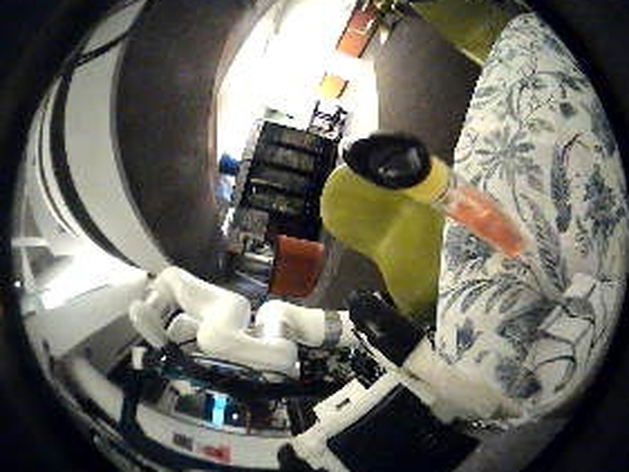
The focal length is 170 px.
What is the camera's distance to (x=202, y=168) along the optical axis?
7.631 feet

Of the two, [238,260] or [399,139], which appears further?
[238,260]

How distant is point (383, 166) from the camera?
0.292 feet

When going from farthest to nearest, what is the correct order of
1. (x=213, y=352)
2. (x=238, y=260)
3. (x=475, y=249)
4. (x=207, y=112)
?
(x=238, y=260), (x=207, y=112), (x=213, y=352), (x=475, y=249)

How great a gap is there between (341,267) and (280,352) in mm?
2151

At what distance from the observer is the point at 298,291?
311.3 centimetres

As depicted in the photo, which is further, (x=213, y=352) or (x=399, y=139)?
(x=213, y=352)

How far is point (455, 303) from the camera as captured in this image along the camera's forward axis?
0.196 metres

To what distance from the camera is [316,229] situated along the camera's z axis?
12.278 ft

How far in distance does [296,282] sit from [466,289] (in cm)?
300.1

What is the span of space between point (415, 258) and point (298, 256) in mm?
2294

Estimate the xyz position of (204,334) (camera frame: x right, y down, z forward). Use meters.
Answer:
(-0.202, 0.181, 0.252)

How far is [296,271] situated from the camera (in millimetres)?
2953

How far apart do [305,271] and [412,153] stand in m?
3.019

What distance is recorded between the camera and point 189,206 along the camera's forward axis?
2288 millimetres

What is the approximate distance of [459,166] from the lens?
0.221 m

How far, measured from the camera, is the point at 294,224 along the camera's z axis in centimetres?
359.1

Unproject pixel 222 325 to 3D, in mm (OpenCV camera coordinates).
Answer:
(-170, 165, 270)

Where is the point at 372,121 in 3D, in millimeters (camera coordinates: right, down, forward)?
(916, -1828, 2297)

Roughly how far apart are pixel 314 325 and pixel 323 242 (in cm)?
287.3

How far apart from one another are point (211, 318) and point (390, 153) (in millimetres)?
370

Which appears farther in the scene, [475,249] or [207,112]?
[207,112]

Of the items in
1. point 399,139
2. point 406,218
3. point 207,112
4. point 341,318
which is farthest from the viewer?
point 207,112
